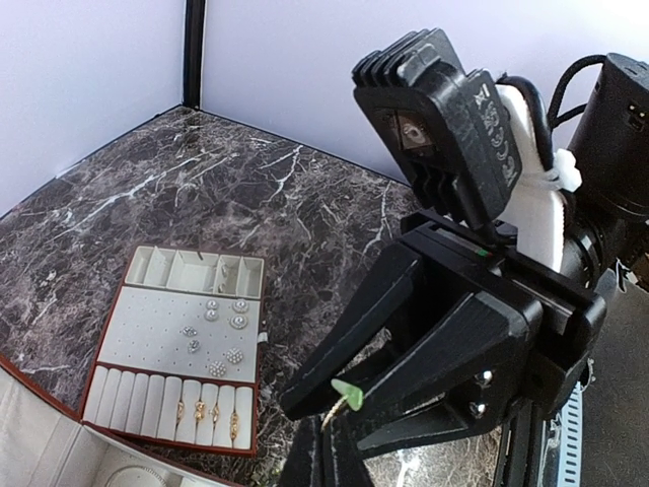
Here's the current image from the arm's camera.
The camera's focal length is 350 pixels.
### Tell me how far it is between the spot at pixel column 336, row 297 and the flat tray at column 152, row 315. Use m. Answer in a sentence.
The 3D distance between the spot at pixel column 336, row 297 and the flat tray at column 152, row 315 comes to 0.200 m.

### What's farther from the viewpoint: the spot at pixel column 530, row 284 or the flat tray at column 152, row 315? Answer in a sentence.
From the camera's viewpoint, the farther of the spot at pixel column 530, row 284 and the flat tray at column 152, row 315 is the flat tray at column 152, row 315.

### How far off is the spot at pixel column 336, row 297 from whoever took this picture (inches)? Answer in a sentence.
Relative to the camera, the spot at pixel column 336, row 297 sits at a depth of 15.5 in.

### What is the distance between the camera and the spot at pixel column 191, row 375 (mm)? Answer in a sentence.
The spot at pixel column 191, row 375 appears at a camera distance of 274 mm.

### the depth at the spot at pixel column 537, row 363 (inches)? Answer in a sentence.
In this image, the depth of the spot at pixel column 537, row 363 is roughly 3.9 in.

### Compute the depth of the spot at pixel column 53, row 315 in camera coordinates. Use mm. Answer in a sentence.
The camera sees the spot at pixel column 53, row 315 at a depth of 299 mm.

